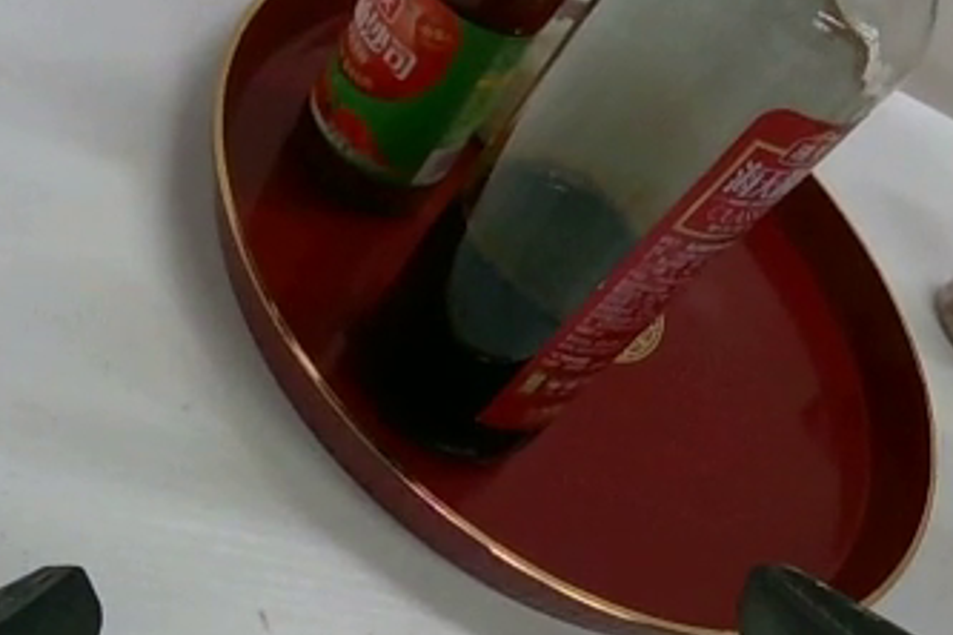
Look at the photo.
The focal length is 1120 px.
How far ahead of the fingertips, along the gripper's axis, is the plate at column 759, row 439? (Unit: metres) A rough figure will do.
0.19
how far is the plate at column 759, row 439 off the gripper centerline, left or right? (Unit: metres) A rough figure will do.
right: 0.12
